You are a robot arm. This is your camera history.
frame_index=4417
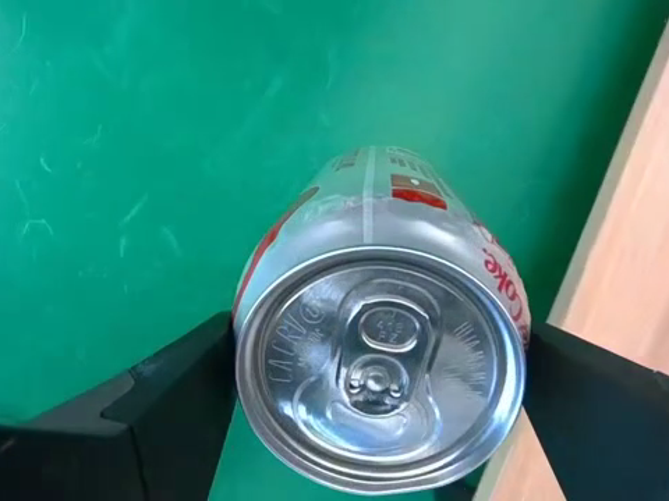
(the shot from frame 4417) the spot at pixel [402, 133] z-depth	0.22 meters.
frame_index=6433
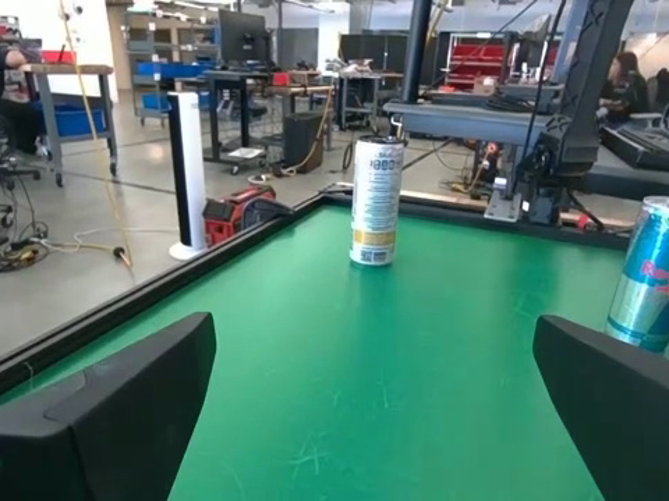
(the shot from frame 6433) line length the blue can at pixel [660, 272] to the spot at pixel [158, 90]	5.35 meters.
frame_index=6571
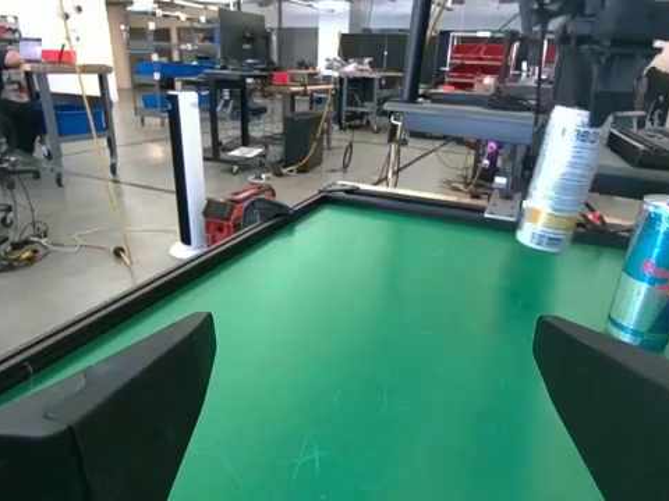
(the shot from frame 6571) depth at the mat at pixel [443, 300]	0.50 meters.
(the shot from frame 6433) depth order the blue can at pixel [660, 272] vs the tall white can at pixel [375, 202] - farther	The tall white can.
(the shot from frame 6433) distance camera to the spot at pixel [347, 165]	4.00 meters.
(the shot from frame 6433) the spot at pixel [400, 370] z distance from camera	0.38 meters.
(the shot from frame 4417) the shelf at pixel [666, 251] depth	0.18 meters.
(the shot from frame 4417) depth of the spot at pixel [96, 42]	0.22 meters.
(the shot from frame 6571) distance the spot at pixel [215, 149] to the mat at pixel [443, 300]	3.56 meters.
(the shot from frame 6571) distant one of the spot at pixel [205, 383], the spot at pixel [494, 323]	The spot at pixel [494, 323].
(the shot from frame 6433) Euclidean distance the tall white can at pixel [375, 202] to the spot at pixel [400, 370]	0.22 meters.
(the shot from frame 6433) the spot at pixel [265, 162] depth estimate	3.75 meters.
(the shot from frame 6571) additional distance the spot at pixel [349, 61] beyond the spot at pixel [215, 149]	1.07 meters.
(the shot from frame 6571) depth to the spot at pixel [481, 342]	0.42 meters.
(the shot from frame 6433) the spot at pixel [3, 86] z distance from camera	2.81 meters.
